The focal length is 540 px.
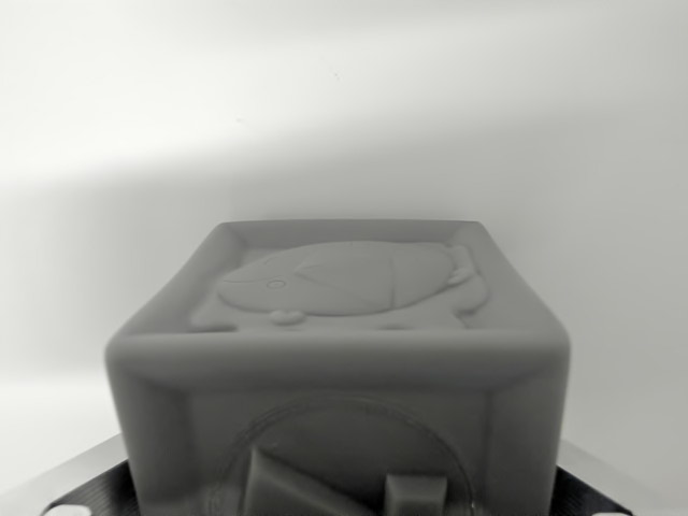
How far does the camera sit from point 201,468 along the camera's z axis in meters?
0.073

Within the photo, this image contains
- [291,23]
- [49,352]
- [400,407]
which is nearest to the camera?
[400,407]

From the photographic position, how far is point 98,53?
0.107m

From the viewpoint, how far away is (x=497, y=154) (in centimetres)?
11.2

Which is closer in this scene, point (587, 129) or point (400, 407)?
point (400, 407)

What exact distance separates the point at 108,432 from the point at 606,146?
0.426 feet

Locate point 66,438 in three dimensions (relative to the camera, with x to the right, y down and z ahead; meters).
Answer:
(-0.069, 0.043, 0.133)

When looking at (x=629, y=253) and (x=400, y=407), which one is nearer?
(x=400, y=407)

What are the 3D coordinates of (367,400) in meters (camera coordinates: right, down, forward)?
(0.002, 0.018, 0.069)

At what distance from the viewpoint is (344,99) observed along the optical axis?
0.359ft

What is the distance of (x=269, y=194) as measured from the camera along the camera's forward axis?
11.5cm

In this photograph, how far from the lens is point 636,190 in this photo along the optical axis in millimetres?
114

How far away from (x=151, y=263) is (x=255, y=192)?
2.8 cm

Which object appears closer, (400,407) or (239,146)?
(400,407)

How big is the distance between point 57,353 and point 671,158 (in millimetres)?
140

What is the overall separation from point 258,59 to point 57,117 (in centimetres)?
4.3

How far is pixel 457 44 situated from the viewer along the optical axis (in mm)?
106

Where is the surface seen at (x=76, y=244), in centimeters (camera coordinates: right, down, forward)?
(-6.0, -0.3, 11.9)

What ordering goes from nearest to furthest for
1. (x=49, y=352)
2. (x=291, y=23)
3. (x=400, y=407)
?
(x=400, y=407) < (x=291, y=23) < (x=49, y=352)

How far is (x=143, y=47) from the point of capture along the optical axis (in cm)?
10.7

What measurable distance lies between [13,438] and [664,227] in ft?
0.517

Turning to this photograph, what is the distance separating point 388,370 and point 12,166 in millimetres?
94

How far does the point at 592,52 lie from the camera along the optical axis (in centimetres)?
10.7
